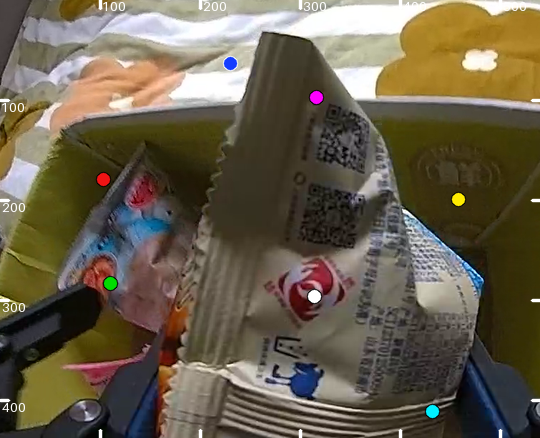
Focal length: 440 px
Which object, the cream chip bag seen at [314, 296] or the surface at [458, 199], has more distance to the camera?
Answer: surface at [458, 199]
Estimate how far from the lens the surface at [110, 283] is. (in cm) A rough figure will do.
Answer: 24
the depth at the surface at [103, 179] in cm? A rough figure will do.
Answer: 30
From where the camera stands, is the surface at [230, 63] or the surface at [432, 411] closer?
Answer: surface at [432, 411]
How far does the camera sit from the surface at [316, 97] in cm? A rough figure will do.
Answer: 8
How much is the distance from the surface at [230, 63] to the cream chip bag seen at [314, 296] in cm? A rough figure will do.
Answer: 72
